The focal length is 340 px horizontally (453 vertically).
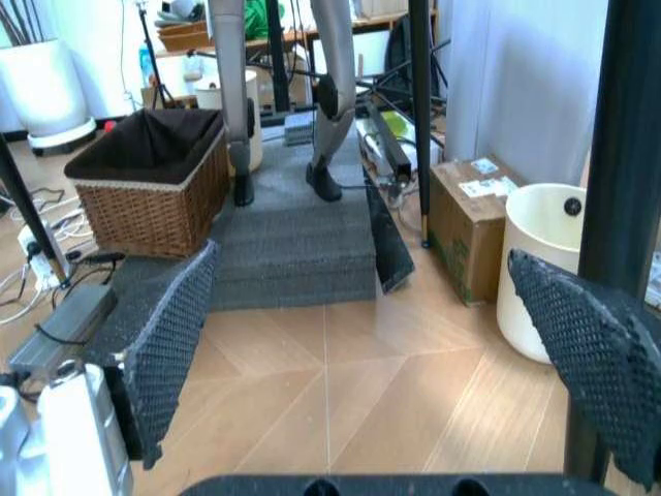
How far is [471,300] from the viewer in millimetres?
917

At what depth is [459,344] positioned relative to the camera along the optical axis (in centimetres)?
83.5

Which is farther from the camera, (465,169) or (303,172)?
(303,172)

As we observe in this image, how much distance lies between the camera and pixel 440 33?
199.0 centimetres

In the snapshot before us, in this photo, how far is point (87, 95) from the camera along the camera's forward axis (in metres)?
2.519

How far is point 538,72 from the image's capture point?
0.848 metres

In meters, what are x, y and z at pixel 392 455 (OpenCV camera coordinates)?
(0.131, 0.309, 0.669)

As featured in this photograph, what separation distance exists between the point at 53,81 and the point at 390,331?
2468mm

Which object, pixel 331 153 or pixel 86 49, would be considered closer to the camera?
pixel 331 153

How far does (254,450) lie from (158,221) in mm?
564

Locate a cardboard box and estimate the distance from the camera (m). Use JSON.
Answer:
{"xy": [469, 222], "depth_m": 0.850}

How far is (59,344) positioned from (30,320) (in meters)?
0.281

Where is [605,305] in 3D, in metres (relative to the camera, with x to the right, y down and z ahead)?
(0.071, 0.011, 0.085)

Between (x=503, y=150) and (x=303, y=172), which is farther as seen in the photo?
(x=303, y=172)

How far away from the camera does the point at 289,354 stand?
0.870 metres

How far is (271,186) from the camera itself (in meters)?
1.294

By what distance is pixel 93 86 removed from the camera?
2.496 meters

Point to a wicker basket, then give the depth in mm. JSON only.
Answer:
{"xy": [155, 175], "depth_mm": 913}

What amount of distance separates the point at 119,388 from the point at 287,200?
1143 mm
